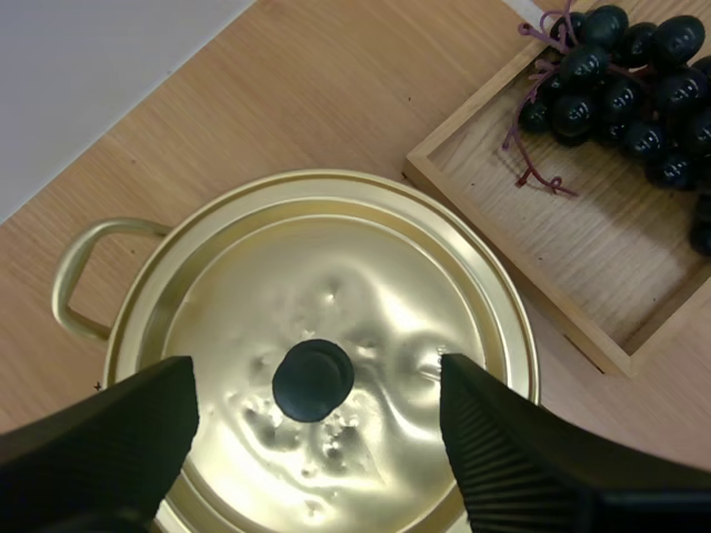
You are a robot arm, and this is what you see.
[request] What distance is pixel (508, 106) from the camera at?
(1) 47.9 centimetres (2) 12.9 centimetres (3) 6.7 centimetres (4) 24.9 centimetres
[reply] 4
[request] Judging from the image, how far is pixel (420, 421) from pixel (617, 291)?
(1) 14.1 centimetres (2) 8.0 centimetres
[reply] 1
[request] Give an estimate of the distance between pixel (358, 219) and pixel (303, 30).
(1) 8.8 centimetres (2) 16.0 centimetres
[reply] 2
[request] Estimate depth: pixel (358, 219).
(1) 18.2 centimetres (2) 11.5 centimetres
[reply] 1
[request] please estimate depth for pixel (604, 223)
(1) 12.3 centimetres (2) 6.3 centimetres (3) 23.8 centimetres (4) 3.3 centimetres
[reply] 3
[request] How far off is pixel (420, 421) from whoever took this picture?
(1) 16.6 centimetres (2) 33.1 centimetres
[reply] 1
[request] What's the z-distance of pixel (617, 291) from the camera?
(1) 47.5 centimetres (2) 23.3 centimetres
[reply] 2
